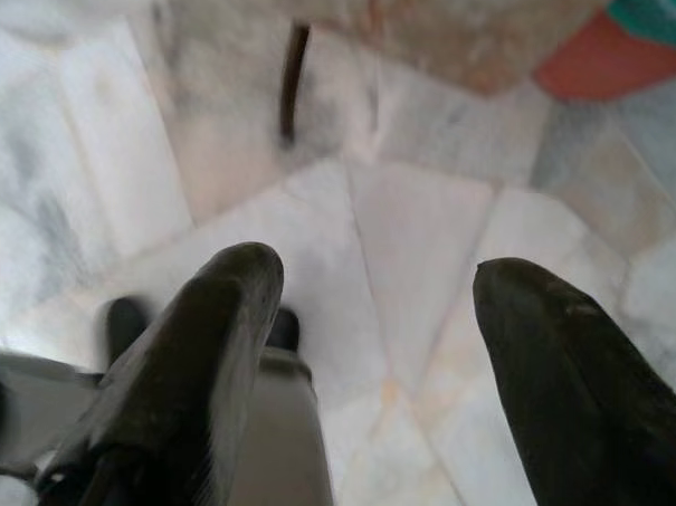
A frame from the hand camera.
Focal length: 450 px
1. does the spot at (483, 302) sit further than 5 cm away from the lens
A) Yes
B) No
A
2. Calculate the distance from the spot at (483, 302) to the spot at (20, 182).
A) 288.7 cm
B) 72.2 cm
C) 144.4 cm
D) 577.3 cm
B
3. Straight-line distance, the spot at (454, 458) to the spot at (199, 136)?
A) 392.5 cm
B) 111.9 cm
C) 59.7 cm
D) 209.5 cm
C
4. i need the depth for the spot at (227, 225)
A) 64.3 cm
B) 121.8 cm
A
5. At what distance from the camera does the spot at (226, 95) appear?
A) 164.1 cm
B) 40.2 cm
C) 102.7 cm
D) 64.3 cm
D
